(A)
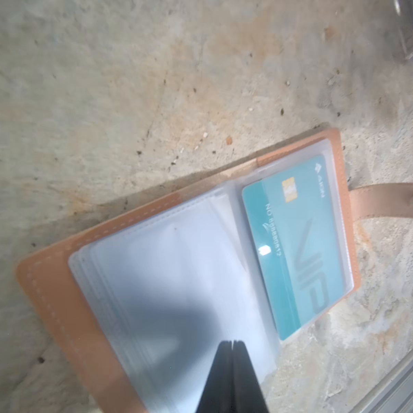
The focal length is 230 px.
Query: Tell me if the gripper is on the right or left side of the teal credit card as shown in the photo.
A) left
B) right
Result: A
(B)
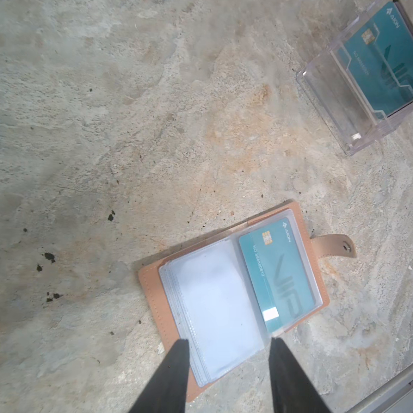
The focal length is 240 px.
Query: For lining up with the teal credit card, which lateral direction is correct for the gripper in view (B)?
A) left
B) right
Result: B
